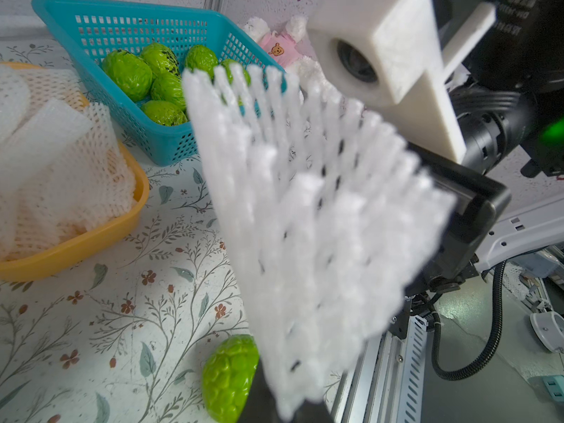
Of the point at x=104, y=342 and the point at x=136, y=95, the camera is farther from the point at x=136, y=95.
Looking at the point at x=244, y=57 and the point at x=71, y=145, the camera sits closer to the point at x=71, y=145.
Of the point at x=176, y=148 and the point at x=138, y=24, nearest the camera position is the point at x=176, y=148.
